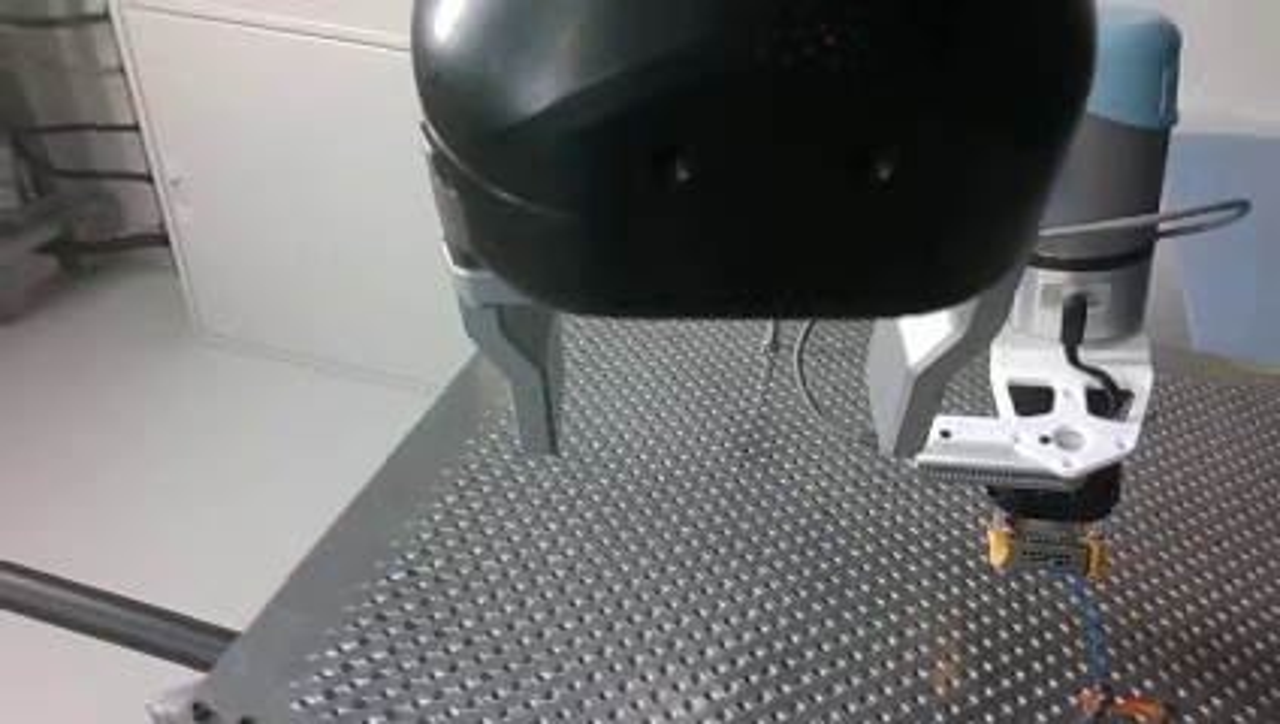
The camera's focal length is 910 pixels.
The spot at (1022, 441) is 0.20 m above the table.
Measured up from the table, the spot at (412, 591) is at 0.00 m.
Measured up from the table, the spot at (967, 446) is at 0.19 m.
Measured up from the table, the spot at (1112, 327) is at 0.24 m.
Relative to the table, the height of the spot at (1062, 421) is 0.21 m.
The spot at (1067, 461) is 0.20 m above the table.
